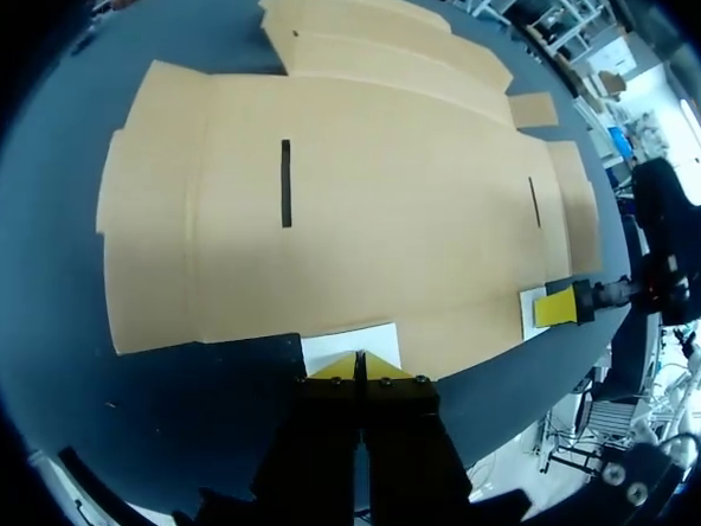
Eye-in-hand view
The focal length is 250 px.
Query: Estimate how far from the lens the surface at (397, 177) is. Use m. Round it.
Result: 0.14 metres
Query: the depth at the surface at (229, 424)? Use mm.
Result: 88 millimetres
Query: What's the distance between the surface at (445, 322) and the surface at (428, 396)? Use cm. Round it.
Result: 7 centimetres
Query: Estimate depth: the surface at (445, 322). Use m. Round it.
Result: 0.13 metres
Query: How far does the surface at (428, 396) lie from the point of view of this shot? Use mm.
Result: 69 millimetres
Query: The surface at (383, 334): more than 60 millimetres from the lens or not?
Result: Yep
